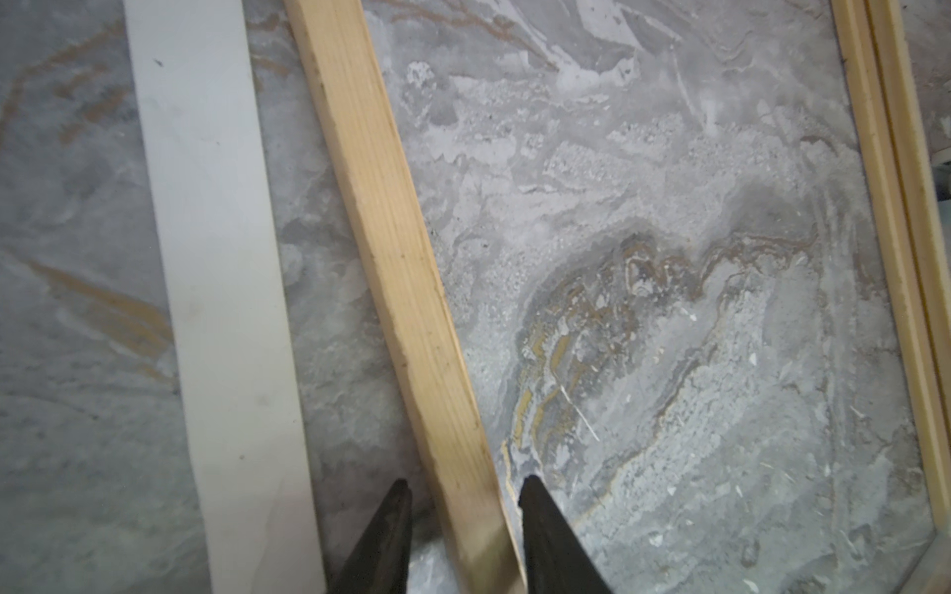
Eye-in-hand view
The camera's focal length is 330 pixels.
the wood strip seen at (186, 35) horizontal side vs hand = left
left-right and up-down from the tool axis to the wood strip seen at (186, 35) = left: 7 centimeters, up: 11 centimeters
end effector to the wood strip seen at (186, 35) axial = 4 centimeters
